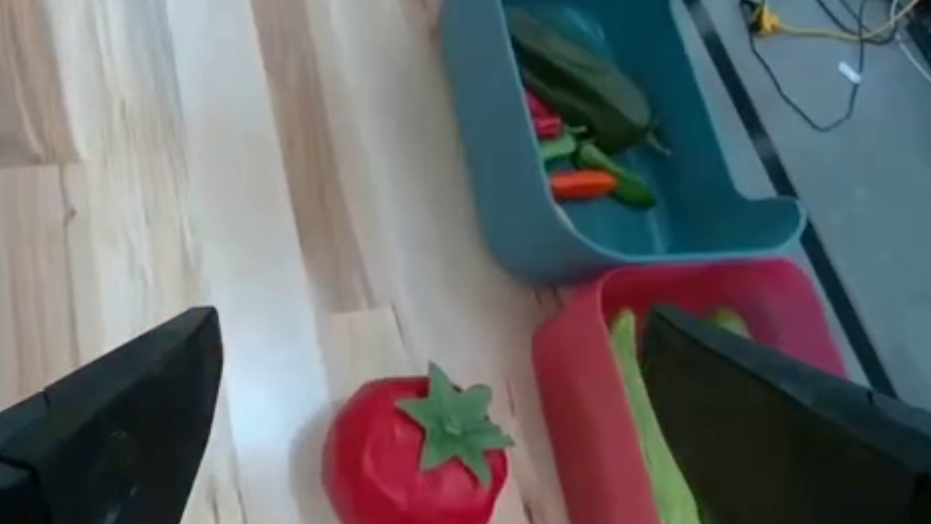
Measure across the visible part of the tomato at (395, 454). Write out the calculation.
True size ≈ 6.3 cm
Edges: (329, 429), (495, 493)
Apparent size = √((495 - 329)² + (493 - 429)²) = 178 px
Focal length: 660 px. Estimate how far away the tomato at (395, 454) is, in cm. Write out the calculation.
Depth = focal length · true size / apparent size = 660 · 6.3 / 178 = 23.4 cm
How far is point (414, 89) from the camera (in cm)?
35.8
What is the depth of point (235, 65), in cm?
32.9
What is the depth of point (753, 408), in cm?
7.9
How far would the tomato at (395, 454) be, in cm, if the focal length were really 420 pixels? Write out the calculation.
Depth = focal length · true size / apparent size = 420 · 6.3 / 178 = 14.9 cm
